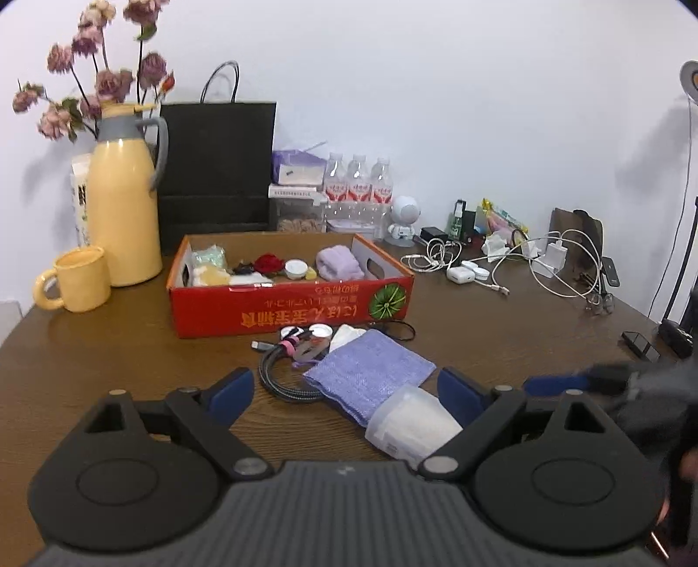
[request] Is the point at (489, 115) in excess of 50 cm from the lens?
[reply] Yes.
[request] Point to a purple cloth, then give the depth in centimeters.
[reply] (371, 371), 33 cm
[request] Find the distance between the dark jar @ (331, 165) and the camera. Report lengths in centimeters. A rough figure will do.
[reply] There isn't a dark jar in this view.
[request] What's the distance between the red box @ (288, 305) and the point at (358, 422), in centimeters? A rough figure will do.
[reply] Roughly 18 cm.
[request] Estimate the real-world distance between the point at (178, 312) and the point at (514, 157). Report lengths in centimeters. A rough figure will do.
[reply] Roughly 106 cm.
